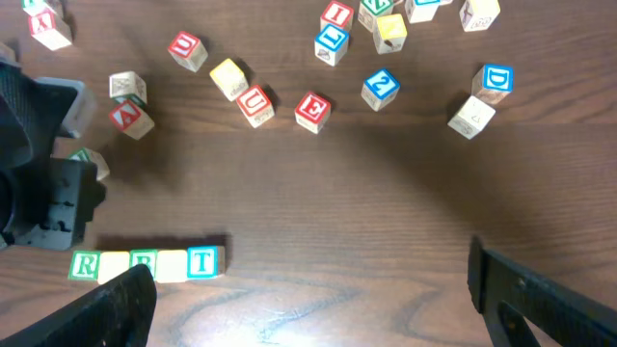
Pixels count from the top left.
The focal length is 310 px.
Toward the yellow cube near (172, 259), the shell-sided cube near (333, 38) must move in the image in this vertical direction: down.
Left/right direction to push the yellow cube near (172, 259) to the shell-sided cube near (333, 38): right.
